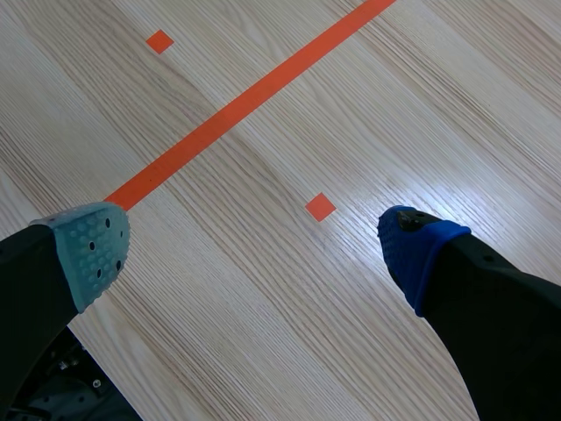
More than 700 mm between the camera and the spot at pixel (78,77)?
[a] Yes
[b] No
[b] No
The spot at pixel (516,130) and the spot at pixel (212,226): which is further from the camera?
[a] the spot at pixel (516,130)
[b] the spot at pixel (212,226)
[a] the spot at pixel (516,130)
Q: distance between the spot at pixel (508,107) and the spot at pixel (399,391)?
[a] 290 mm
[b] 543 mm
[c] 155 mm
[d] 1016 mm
[a] 290 mm
